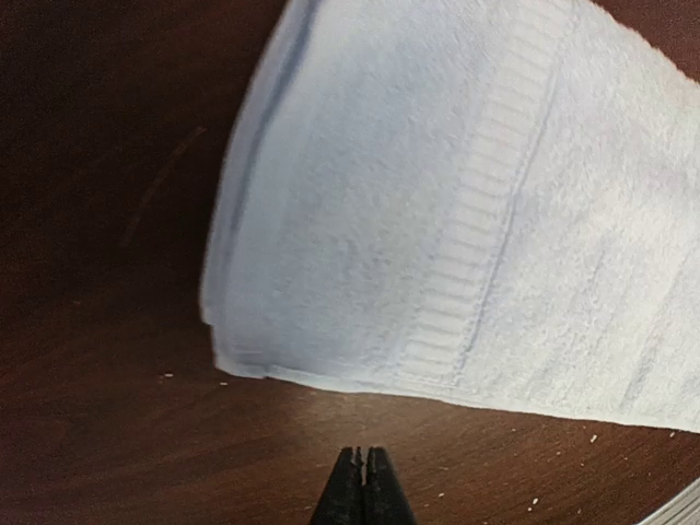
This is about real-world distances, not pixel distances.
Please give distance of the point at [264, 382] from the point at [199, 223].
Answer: approximately 6.6 centimetres
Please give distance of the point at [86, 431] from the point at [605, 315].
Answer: approximately 25.5 centimetres
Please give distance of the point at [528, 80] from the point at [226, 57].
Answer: approximately 11.0 centimetres
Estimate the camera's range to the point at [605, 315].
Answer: approximately 13.9 centimetres
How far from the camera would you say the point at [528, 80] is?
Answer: approximately 11.4 centimetres
